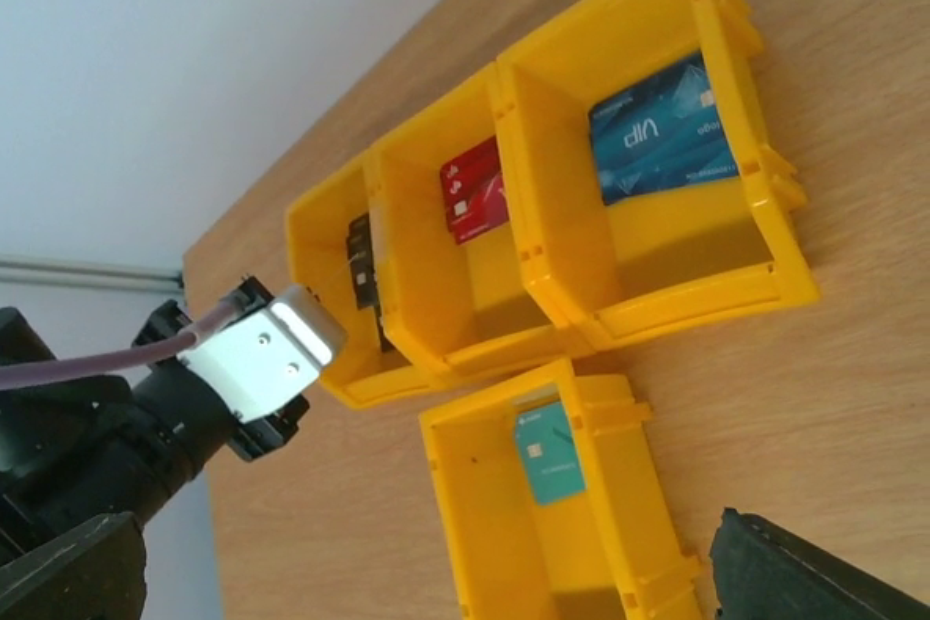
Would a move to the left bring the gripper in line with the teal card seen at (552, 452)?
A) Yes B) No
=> B) No
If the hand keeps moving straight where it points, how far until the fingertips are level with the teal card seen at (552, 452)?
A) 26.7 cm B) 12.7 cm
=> A) 26.7 cm
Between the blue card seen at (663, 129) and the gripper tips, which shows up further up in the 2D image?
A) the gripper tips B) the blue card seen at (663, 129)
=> B) the blue card seen at (663, 129)
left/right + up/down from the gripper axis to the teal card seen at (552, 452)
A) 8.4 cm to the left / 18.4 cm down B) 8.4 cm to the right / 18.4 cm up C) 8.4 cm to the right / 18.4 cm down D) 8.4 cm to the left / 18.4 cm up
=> C) 8.4 cm to the right / 18.4 cm down
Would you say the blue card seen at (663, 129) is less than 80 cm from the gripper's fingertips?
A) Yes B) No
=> A) Yes
